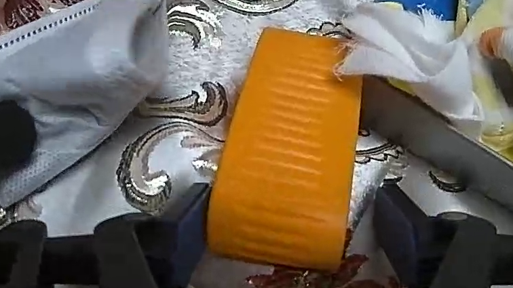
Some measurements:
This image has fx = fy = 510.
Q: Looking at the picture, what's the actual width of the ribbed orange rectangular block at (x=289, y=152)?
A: I'd put it at 4.0 cm.
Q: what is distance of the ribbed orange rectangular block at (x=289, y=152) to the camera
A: I'd say 14.8 cm.
